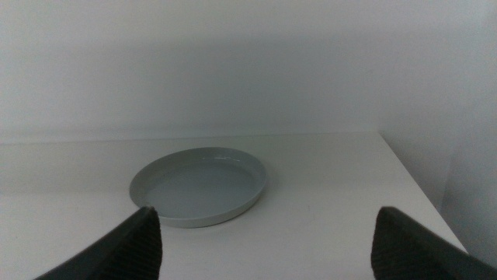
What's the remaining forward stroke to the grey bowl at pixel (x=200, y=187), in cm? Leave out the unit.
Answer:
33.9
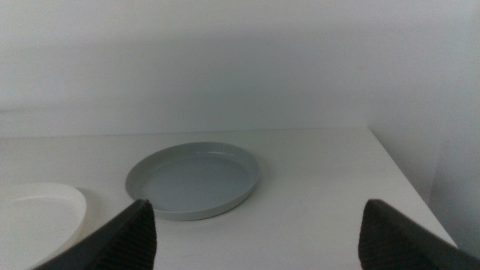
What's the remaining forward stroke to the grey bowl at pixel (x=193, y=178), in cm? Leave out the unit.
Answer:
34.0
